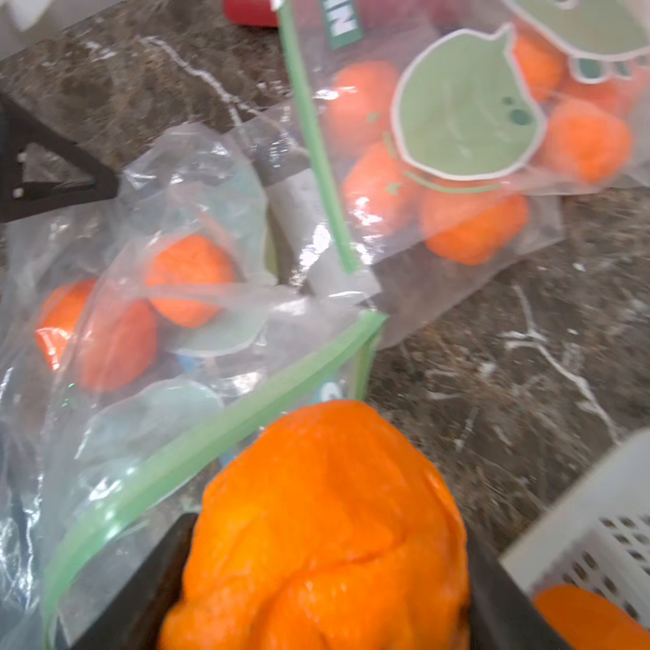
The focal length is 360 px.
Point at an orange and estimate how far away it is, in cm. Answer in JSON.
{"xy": [324, 518], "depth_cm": 6.9}
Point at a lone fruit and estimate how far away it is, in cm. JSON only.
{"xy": [590, 616], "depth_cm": 19.4}
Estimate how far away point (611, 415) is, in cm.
26.8
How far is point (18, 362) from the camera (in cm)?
29.6
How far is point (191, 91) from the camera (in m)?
0.397
